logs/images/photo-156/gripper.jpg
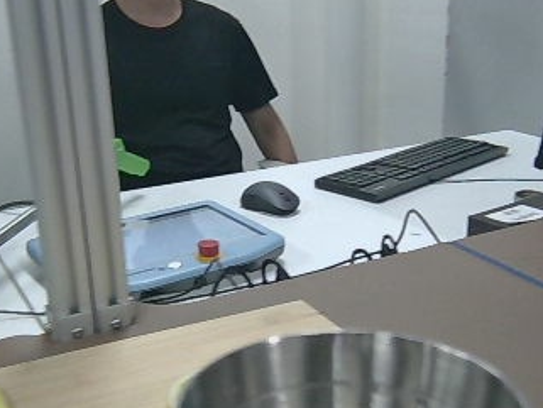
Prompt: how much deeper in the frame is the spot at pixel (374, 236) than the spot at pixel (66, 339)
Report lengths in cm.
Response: 54.0

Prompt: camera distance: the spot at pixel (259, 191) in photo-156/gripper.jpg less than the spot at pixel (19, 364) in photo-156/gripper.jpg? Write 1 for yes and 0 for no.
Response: 0

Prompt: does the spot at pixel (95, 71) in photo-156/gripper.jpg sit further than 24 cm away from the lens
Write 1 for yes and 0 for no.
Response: 1

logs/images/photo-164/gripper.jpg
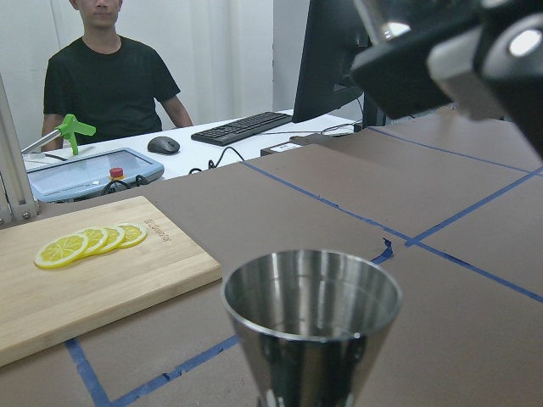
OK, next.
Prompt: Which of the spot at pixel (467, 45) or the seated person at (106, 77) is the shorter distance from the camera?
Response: spot at pixel (467, 45)

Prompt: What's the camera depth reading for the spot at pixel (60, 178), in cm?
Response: 91.9

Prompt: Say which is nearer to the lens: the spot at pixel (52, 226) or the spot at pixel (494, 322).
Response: spot at pixel (494, 322)

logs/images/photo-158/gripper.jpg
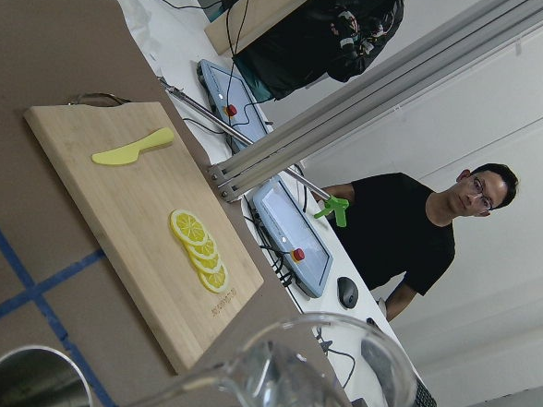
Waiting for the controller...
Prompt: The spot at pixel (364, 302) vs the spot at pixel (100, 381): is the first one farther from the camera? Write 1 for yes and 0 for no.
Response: 1

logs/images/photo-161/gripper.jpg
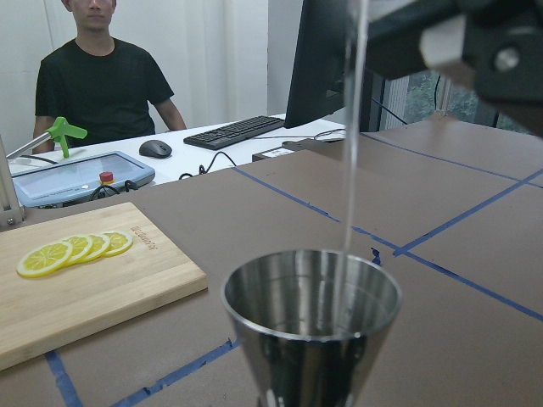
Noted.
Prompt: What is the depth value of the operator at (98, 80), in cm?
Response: 159.9

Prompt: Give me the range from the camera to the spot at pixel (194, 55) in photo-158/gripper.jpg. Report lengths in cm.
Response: 116.1

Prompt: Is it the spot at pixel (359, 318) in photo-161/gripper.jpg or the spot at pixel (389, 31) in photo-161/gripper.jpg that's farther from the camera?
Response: spot at pixel (359, 318) in photo-161/gripper.jpg

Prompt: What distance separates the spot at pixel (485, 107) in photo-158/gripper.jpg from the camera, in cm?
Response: 227.7

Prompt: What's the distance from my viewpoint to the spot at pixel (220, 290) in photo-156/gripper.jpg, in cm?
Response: 97.4

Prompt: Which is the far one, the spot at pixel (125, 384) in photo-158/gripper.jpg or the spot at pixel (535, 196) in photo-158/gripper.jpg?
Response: spot at pixel (535, 196) in photo-158/gripper.jpg

